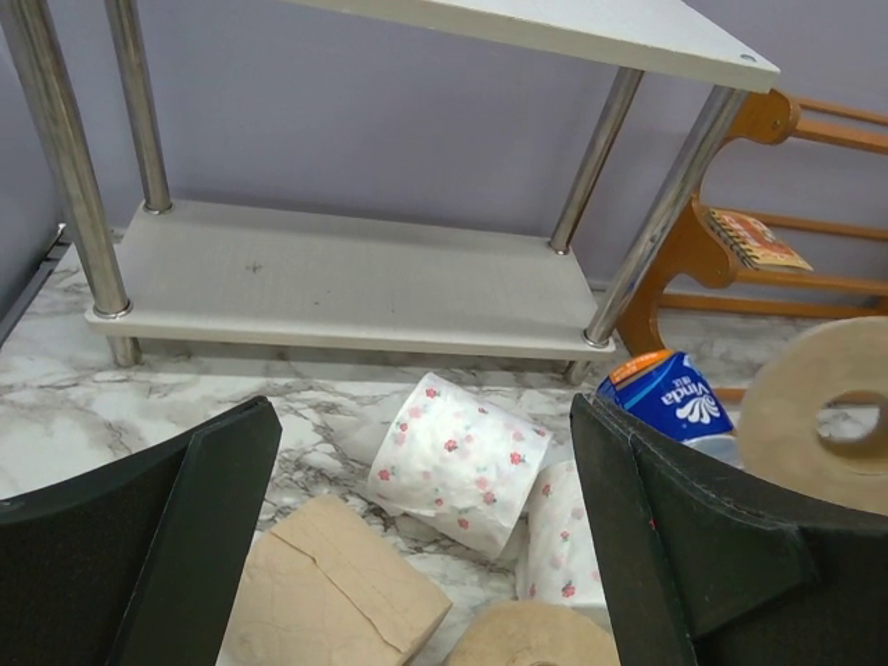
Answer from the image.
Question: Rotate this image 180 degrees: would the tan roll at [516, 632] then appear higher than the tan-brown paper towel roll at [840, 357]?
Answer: Yes

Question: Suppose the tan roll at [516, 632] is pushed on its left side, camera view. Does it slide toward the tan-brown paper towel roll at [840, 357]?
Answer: Yes

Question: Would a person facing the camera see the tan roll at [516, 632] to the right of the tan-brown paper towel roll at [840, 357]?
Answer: Yes

